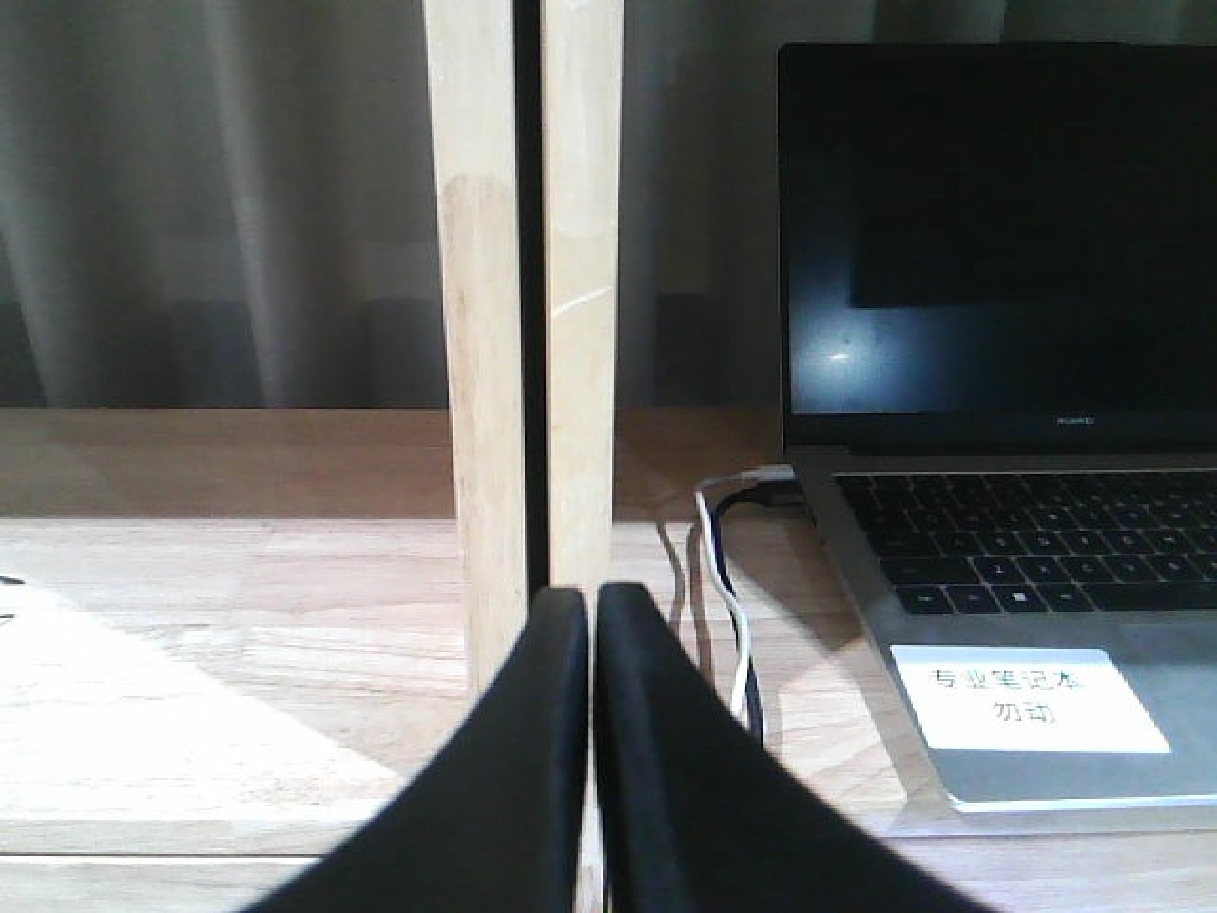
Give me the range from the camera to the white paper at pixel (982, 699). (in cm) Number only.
31.5

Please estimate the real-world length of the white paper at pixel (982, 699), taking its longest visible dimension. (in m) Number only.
0.077

